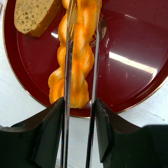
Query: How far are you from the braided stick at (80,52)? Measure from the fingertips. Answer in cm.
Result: Approx. 9.3cm
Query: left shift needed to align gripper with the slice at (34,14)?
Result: Yes
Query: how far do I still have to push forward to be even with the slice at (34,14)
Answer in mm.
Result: Approx. 159mm
